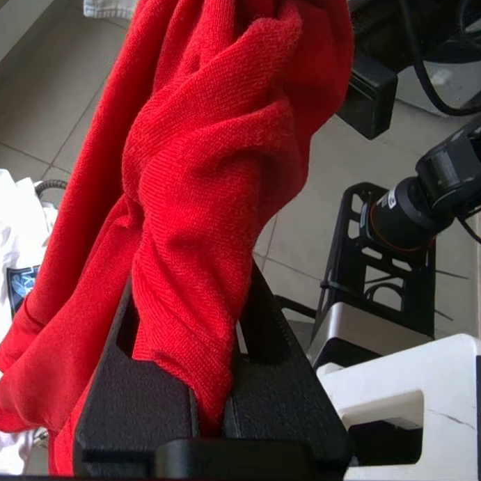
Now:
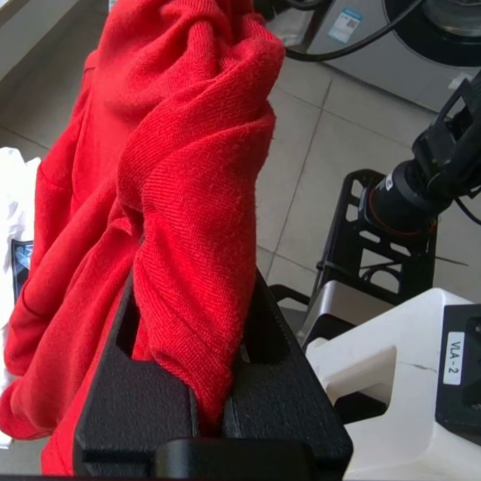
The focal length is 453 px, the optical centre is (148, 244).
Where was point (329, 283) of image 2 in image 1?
[336, 305]
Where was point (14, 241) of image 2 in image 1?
[10, 270]
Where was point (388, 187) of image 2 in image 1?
[390, 205]
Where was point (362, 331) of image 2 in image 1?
[381, 366]
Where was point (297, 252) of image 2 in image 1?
[288, 256]
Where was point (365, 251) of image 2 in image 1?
[368, 268]
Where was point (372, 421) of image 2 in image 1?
[402, 468]
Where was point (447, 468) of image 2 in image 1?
out of view
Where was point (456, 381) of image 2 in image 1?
out of view
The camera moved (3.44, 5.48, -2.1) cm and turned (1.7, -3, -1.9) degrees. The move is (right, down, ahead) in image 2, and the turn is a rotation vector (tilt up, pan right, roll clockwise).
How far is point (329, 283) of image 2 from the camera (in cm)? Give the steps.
In image 1: (336, 305)
Lens distortion: small
With the camera's turn undone = (336, 305) rotated by (-1.7, 3, 1.9) degrees = (363, 327)
Disparity in y = 327 - 283 = 44 px
Pixels from centre = 327 - 244 = 83 px
Depth = (focal length × move down - pixels from centre × move ahead) / disparity = (453 × 5.48 - 83 × (-2.1)) / 44 = (2482.44 - (-174.3)) / 44 = 2656.74 / 44 = 60.4 cm
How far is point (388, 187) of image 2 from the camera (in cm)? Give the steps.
In image 1: (390, 205)
Lens distortion: small
With the camera's turn undone = (390, 205) rotated by (-1.7, 3, 1.9) degrees = (422, 226)
Disparity in y = 226 - 187 = 39 px
Pixels from centre = 226 - 244 = -18 px
Depth = (focal length × move down - pixels from centre × move ahead) / disparity = (453 × 5.48 - (-18) × (-2.1)) / 39 = (2482.44 - 37.8) / 39 = 2444.64 / 39 = 62.7 cm
